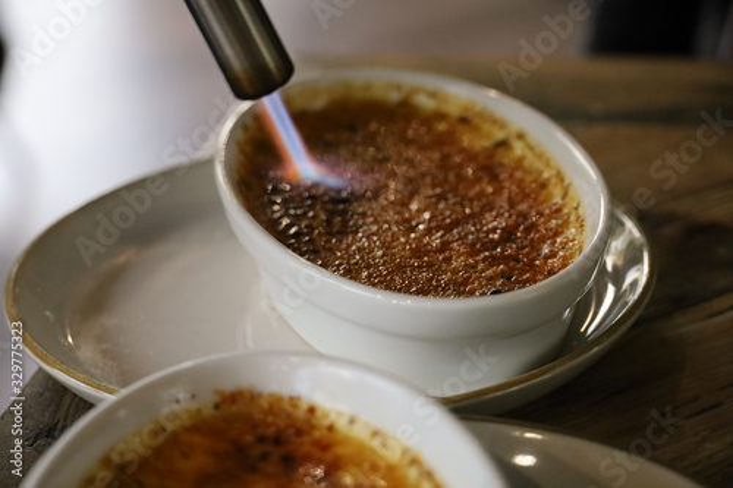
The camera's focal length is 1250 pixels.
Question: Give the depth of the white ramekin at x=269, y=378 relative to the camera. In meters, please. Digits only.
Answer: 0.267

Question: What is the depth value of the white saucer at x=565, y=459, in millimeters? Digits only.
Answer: 273

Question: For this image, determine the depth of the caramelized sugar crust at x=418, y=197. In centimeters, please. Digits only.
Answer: 36.3

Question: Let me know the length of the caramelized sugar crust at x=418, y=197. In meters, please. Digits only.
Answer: 0.100

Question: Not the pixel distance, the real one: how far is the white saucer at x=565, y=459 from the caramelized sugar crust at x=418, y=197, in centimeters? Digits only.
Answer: 11.2

